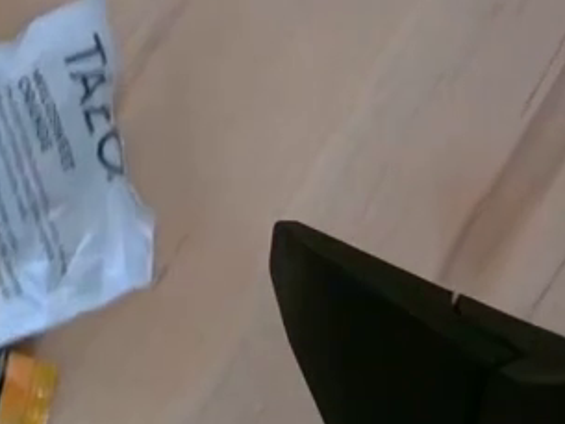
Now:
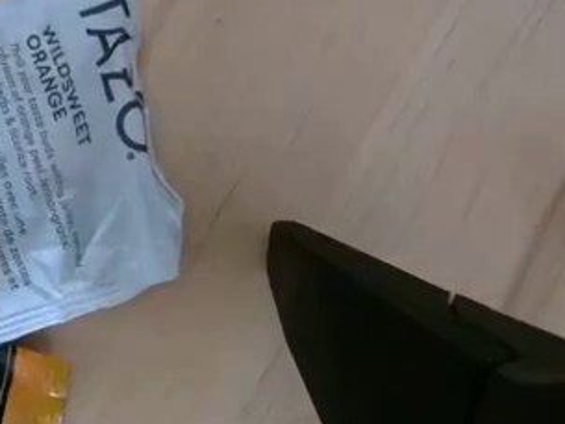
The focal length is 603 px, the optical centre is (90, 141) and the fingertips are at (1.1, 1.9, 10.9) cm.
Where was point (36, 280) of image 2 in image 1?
[26, 289]
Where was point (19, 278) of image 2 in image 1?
[11, 289]
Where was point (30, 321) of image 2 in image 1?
[21, 326]
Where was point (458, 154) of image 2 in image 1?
[387, 187]
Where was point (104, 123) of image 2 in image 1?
[86, 151]
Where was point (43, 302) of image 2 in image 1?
[32, 309]
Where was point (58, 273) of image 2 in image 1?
[45, 283]
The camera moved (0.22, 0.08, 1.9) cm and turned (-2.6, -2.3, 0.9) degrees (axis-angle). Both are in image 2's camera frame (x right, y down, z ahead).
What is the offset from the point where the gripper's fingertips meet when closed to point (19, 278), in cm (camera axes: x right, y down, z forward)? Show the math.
In image 1: (11, 289)
Lens distortion: small
With the camera's turn undone = (11, 289) rotated by (2.6, 2.3, -0.9) degrees = (38, 261)
Parallax in x = 38 − 19 = 19 px
Pixels from centre = 38 − 90 = -52 px
Depth = (focal length × move right − pixels from centre × move ahead) ÷ parallax = (603 × 0.22 − (-52) × 1.9) ÷ 19 = (132.66 − (-98.8)) ÷ 19 = 231.46 ÷ 19 = 12.2 cm
Right of the camera = (x − centre x) × depth ÷ focal length = (19 − 90) × 12.2 ÷ 603 = -1.4 cm
Down from the camera = (y − centre y) × depth ÷ focal length = (278 − 141) × 12.2 ÷ 603 = 2.8 cm
Offset = (right, down, depth) − fingertips = (-1.4, 2.8, 12.2) − (1.1, 1.9, 10.9) = (-2.5, 0.9, 1.3) cm
Between the fingers? maybe
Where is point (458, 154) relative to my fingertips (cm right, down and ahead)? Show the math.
In image 1: (387, 187)
Lens distortion: small
With the camera's turn undone = (387, 187) rotated by (2.6, 2.3, -0.9) degrees = (417, 155)
Parallax in x = 417 − 458 = -41 px
Pixels from centre = 417 − 90 = 327 px
Depth = (focal length × move right − pixels from centre × move ahead) ÷ parallax = (603 × 0.22 − 327 × 1.9) ÷ (-41) = (132.66 − 621.3) ÷ (-41) = -488.64 ÷ (-41) = 11.9 cm
Right of the camera = (x − centre x) × depth ÷ focal length = (458 − 90) × 11.9 ÷ 603 = 7.3 cm
Down from the camera = (y − centre y) × depth ÷ focal length = (154 − 141) × 11.9 ÷ 603 = 0.3 cm
Offset = (right, down, depth) − fingertips = (7.3, 0.3, 11.9) − (1.1, 1.9, 10.9) = (6.2, -1.6, 1.0) cm
Between the fingers? no
